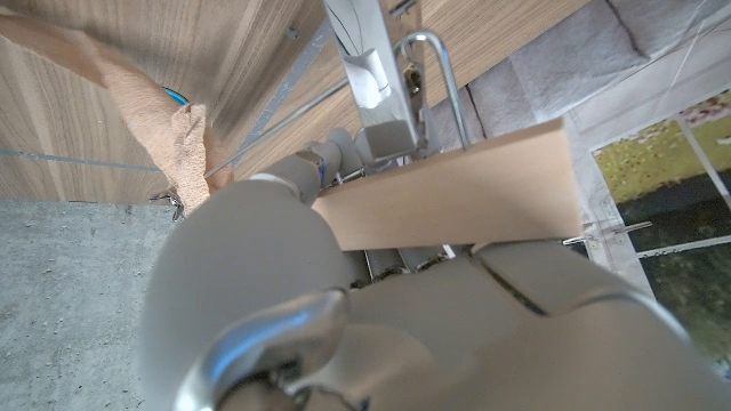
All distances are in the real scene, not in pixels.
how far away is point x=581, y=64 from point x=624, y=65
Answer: 4.3 centimeters
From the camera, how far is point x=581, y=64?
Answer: 33.6 centimeters
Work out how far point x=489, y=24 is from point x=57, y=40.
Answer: 47.7 centimeters
